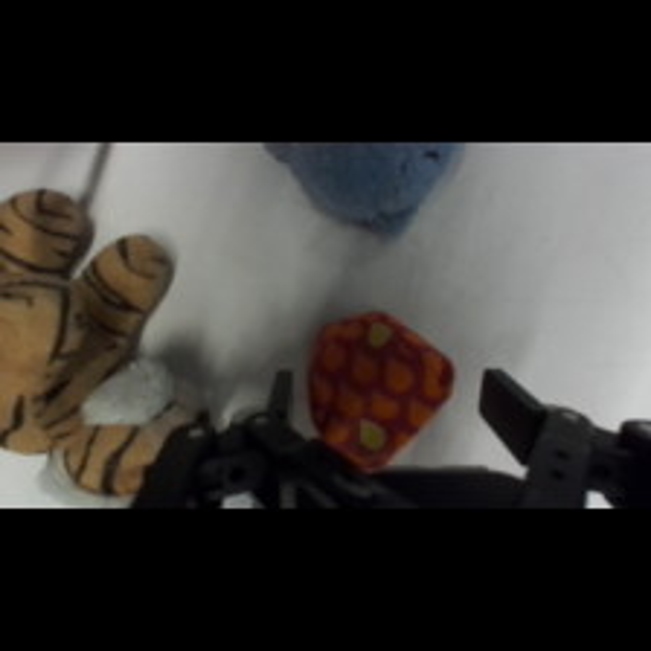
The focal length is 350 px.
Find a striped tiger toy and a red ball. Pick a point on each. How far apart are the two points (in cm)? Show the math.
Striped tiger toy: at (79, 341), depth ≈ 12.1 cm
Red ball: at (379, 390), depth ≈ 13.8 cm
Difference in the image plane ≈ 10.8 cm
Depth difference = 13.8 − 12.1 = 1.7 cm
Distance = √(difference in the image plane² + depth difference²) = √(10.8² + 1.7²) = 10.9 cm
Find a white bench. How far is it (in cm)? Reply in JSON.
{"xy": [553, 277], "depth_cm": 20.0}
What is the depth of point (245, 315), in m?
0.178
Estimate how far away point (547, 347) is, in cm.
20.5
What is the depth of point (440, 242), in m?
0.188
